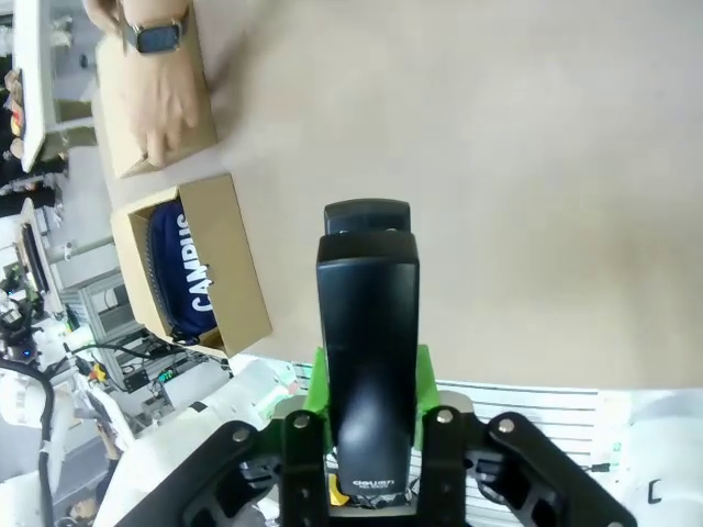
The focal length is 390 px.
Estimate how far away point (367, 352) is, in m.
0.108
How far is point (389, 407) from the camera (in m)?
0.112
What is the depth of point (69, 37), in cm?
248.3
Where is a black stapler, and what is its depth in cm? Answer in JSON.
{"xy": [368, 298], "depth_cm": 10.3}
